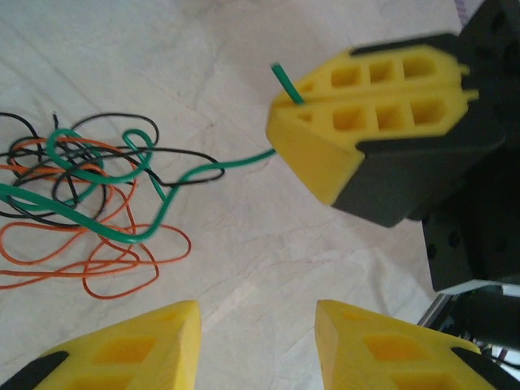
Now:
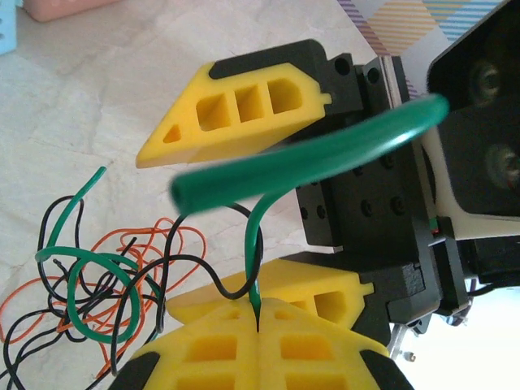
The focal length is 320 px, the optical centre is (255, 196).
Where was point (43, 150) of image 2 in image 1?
[150, 92]
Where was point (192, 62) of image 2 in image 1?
[310, 41]
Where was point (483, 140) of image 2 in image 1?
moved
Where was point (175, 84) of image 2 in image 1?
[290, 60]
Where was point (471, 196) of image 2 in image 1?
out of view
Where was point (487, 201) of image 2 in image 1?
moved
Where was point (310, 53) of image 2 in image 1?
moved
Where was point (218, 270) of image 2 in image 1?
[281, 270]
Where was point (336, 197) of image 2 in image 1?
moved
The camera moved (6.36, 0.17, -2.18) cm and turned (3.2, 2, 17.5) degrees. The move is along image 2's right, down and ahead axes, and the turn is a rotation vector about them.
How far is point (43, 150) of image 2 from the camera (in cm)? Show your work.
Match in image 1: (150, 92)
Lens distortion: small
With the camera's turn undone = (150, 92) rotated by (-3.2, -2, -17.5) degrees = (115, 148)
Shift in x = 115 - 43 = 72 px
Pixels from centre = 115 - 255 = -140 px
Depth = (focal length * move right - pixels from centre * move ahead) / shift = (320 * 6.36 - (-140) * (-2.18)) / 72 = (2035.2 - 305.2) / 72 = 1730 / 72 = 24.0 cm
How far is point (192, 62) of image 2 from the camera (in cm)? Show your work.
Match in image 1: (310, 41)
Lens distortion: small
With the camera's turn undone = (310, 41) rotated by (-3.2, -2, -17.5) degrees = (252, 55)
Shift in x = 252 - 192 = 60 px
Pixels from centre = 252 - 255 = -3 px
Depth = (focal length * move right - pixels from centre * move ahead) / shift = (320 * 6.36 - (-3) * (-2.18)) / 60 = (2035.2 - 6.54) / 60 = 2028.66 / 60 = 33.8 cm
